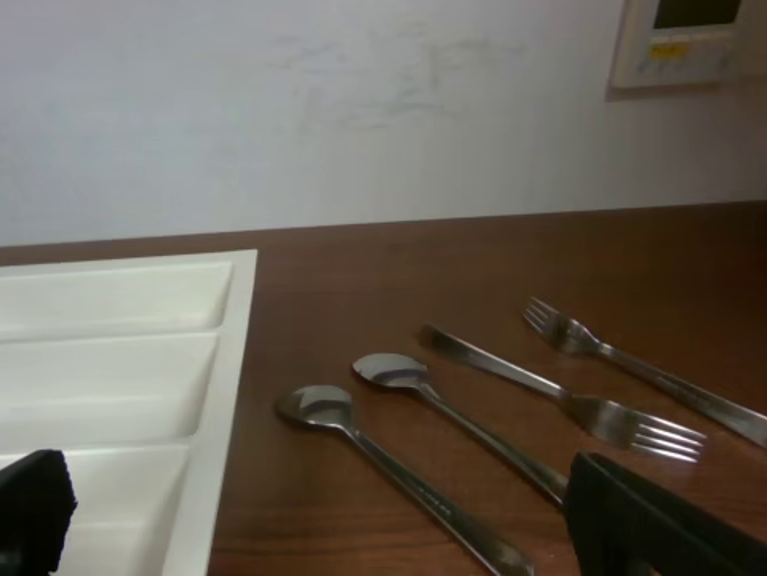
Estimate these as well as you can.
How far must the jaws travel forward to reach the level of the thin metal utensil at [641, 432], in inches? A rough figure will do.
7
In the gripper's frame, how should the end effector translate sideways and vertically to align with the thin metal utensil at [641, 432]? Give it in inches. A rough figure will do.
right: 8; down: 6
